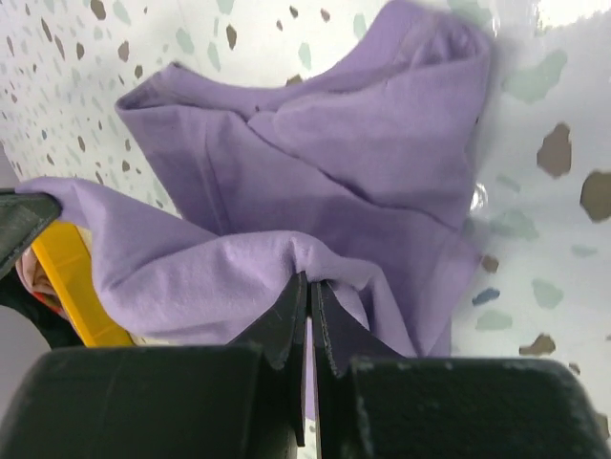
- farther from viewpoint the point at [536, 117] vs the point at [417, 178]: point at [417, 178]
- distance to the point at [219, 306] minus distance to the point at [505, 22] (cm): 3
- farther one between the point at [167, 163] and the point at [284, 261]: point at [167, 163]
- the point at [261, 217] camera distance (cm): 25
